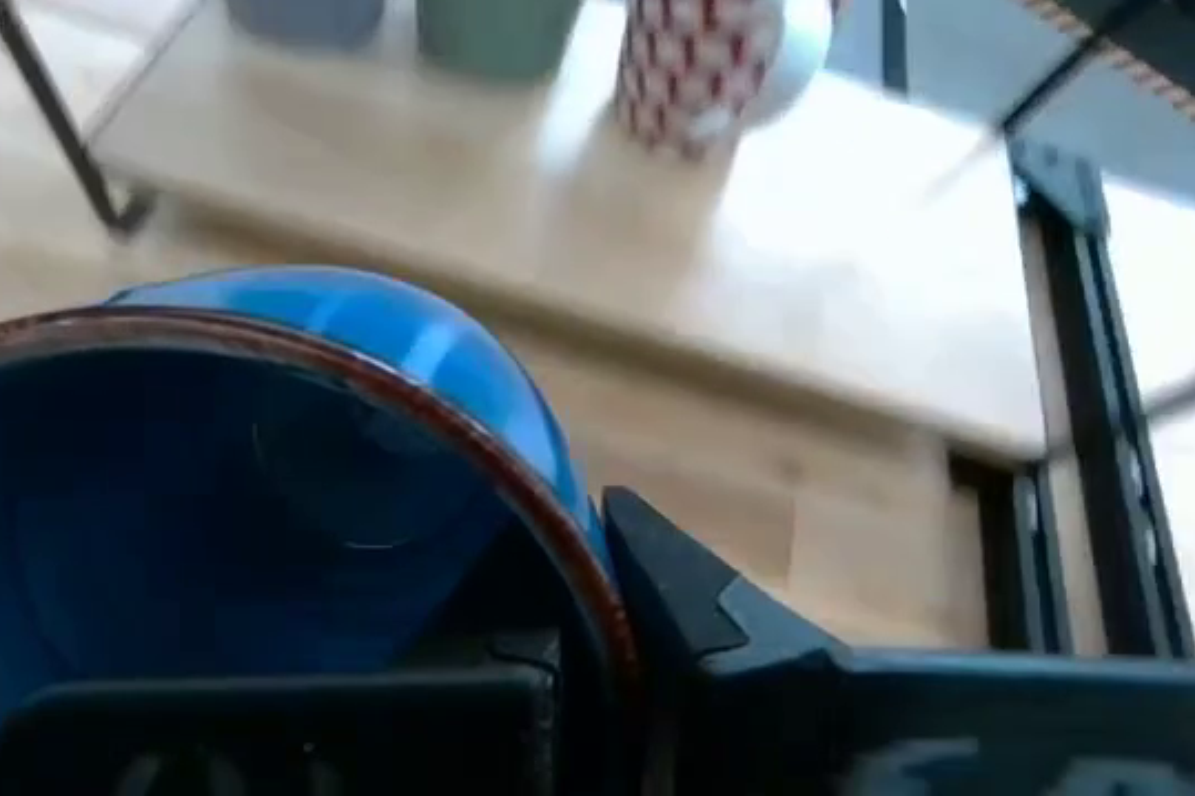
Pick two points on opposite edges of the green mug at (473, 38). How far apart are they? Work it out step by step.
True size ≈ 6.6 cm
Opposite edges: (420, 38), (566, 38)
Apparent size = 566 - 420 = 146 px
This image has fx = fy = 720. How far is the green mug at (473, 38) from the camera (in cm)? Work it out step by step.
Distance = focal length * true size / apparent size = 720 * 6.6 / 146 = 32.5 cm
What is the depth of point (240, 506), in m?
0.139
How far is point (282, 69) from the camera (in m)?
0.316
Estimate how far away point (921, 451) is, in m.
0.333
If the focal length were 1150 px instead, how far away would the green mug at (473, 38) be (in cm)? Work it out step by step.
Distance = focal length * true size / apparent size = 1150 * 6.6 / 146 = 52.0 cm
